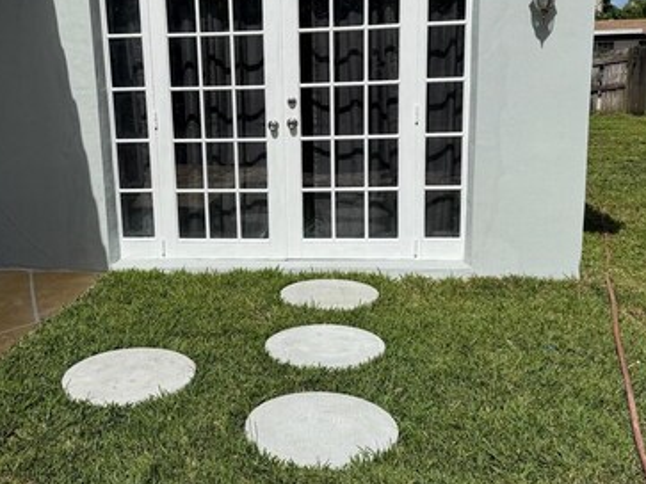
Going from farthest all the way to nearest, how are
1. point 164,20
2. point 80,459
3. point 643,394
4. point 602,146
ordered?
point 602,146 > point 164,20 > point 643,394 > point 80,459

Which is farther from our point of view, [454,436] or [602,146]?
[602,146]

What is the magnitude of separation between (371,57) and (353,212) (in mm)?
1243

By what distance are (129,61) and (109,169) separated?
0.90 meters

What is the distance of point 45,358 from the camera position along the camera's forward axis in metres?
4.26

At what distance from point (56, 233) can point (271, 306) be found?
216 centimetres

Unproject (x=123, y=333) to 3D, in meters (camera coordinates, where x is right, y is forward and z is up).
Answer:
(-1.28, 4.63, -0.59)

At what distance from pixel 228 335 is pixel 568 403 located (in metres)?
2.02

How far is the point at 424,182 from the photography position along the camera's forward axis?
5.94 metres

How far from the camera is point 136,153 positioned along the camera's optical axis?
604 centimetres

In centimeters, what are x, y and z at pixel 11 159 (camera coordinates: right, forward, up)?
(-260, 596, 69)

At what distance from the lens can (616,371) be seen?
166 inches

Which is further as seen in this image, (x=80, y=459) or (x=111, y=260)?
(x=111, y=260)

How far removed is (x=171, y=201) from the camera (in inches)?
241

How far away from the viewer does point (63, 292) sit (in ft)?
18.3

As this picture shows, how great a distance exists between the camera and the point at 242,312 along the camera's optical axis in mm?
5040

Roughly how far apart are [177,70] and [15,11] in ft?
4.44

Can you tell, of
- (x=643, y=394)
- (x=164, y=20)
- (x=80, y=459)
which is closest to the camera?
(x=80, y=459)

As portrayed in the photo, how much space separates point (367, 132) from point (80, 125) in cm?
231

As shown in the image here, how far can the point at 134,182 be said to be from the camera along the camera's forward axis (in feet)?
20.0

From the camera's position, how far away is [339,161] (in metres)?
5.95

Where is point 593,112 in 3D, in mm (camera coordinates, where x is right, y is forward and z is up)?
(7734, 21684, 3720)

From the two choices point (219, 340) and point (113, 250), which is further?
point (113, 250)
